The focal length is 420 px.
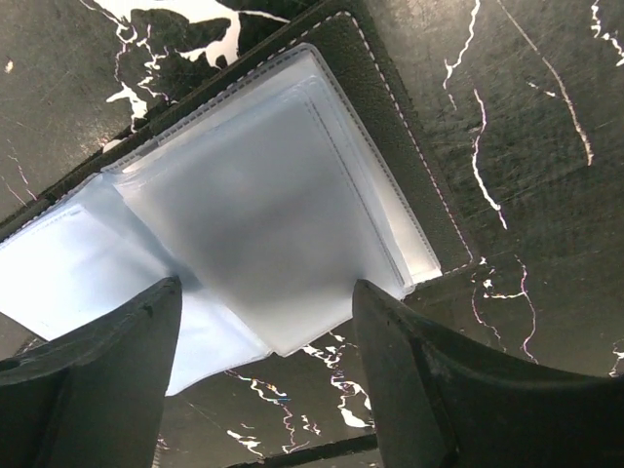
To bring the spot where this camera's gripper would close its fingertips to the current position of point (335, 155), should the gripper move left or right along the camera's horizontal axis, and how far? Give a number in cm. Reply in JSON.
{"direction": "right", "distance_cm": 2.3}

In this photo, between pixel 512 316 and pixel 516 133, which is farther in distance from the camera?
pixel 512 316

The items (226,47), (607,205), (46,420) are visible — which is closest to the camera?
(46,420)

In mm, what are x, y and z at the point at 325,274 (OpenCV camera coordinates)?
(4, 13, 140)

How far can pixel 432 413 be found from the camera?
0.262ft

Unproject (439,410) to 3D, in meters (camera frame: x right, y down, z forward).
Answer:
(0.022, 0.032, 0.077)

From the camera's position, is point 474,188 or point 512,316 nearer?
point 474,188

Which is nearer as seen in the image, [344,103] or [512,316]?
[344,103]

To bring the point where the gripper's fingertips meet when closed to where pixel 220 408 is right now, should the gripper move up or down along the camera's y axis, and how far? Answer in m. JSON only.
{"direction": "down", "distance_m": 0.071}

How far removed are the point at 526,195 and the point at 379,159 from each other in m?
0.052

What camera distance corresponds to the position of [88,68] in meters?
0.098

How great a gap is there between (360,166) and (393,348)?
1.95 inches

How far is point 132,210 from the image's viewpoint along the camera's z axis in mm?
116

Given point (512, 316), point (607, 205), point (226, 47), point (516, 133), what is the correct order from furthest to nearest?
point (512, 316) > point (607, 205) > point (516, 133) > point (226, 47)

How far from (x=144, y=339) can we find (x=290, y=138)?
6.4cm

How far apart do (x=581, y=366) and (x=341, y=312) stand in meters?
0.138

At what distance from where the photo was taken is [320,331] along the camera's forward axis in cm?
15.6

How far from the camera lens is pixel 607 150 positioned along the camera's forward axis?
0.131 metres

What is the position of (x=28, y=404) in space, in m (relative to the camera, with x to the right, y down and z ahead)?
(-0.039, 0.024, 0.054)

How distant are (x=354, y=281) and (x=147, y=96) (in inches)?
3.40

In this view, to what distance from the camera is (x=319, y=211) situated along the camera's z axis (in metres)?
0.125

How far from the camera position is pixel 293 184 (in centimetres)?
11.7

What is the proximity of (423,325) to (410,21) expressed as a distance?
0.234ft

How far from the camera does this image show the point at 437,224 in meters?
0.144

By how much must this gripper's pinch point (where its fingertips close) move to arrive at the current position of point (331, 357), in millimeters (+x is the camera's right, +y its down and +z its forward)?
(25, 36, 43)

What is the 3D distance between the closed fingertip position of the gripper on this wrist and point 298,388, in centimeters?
8.2

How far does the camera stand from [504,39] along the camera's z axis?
106 millimetres
